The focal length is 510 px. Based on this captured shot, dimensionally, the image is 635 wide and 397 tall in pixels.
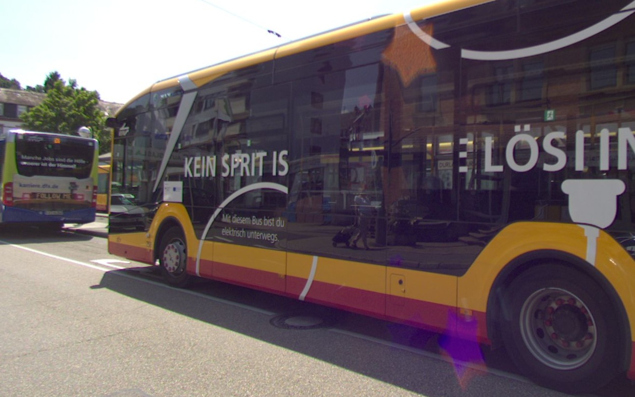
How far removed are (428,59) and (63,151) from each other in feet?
49.7

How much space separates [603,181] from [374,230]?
2.08 meters

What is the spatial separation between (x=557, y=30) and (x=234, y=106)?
4.46 meters

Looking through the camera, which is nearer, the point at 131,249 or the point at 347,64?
the point at 347,64

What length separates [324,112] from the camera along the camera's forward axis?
22.3 ft

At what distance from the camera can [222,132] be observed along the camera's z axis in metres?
7.01

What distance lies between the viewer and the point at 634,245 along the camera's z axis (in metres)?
3.21

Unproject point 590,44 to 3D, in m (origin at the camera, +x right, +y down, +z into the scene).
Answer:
(2.02, -1.11, 3.54)

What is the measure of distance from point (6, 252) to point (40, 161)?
14.7 feet

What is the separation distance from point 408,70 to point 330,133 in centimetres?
384

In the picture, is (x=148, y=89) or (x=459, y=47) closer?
(x=459, y=47)

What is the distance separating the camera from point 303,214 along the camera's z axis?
5.73 metres

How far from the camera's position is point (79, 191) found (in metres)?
17.0

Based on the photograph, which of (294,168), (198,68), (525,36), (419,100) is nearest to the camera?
(525,36)

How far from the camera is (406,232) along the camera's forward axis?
15.1 ft

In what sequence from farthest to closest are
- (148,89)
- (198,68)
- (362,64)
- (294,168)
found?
1. (148,89)
2. (198,68)
3. (294,168)
4. (362,64)

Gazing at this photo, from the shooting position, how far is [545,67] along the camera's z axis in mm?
3634

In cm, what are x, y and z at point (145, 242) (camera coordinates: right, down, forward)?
(-275, 68, 867)

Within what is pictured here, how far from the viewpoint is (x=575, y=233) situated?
3.50 m

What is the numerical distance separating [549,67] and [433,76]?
1247 millimetres

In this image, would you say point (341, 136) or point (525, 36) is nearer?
point (525, 36)

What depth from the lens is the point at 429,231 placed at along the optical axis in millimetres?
4568

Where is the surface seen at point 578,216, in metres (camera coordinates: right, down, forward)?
(1.87, 0.13, 3.49)
